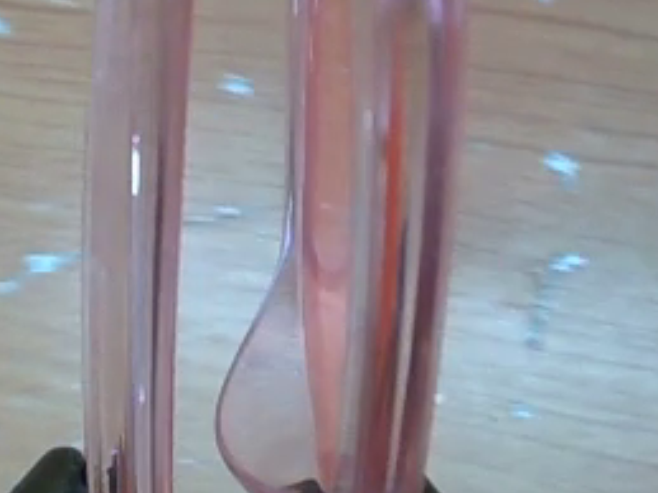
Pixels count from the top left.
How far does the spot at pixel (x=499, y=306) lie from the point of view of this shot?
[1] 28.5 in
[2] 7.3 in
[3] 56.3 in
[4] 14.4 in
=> [2]
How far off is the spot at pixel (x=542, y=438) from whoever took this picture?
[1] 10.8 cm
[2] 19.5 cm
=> [2]
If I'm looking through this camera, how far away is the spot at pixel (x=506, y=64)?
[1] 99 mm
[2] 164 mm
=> [2]
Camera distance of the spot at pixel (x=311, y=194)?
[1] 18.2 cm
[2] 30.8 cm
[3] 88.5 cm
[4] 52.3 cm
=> [1]
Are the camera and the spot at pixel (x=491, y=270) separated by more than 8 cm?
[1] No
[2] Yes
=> [2]
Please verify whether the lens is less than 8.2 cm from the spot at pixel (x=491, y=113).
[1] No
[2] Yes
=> [1]
